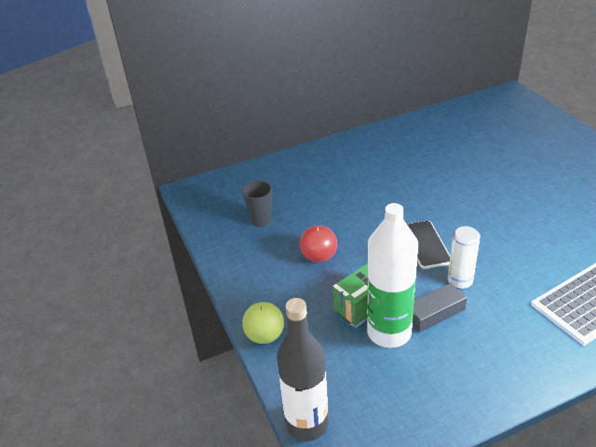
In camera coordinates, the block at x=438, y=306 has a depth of 1.27 meters.
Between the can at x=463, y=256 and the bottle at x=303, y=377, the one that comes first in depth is the bottle.
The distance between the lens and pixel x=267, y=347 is 1.26 meters.
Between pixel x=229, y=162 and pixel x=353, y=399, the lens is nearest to pixel x=353, y=399.
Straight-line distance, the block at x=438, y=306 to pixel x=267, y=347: 0.35 meters.
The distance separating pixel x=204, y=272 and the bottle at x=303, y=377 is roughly 0.52 meters.
